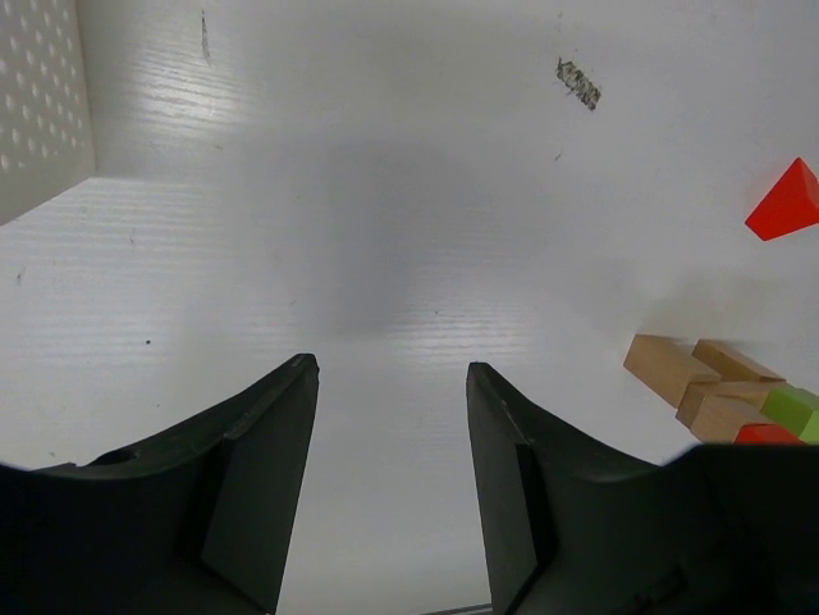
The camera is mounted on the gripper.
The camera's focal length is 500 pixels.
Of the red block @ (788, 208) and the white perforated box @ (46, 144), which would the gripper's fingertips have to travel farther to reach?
The red block
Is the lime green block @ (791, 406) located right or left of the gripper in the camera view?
Right
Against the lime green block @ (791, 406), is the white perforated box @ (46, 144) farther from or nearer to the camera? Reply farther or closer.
Closer
